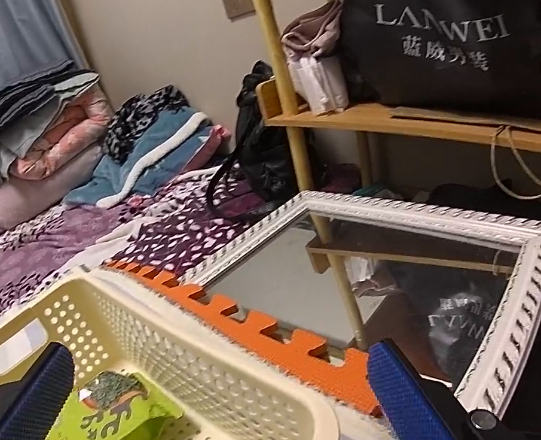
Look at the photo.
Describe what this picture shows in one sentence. A gripper reaches over a cream plastic basket holding a green packet, with a white-framed mirror, a wooden shelf and a bed piled with bedding and clothes behind it.
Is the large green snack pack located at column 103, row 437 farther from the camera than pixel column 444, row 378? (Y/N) N.
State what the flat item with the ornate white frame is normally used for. Seeing your reflection
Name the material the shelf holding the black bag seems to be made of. Wood
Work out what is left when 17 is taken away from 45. 28
